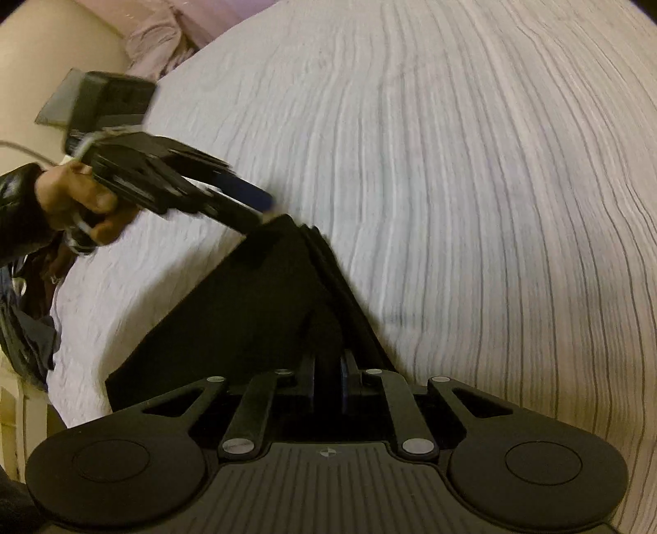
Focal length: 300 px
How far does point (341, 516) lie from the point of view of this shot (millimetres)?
39
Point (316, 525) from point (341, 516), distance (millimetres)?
4
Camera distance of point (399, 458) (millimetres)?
54
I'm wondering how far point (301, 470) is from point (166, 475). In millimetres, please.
27
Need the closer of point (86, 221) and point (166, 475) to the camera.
point (166, 475)
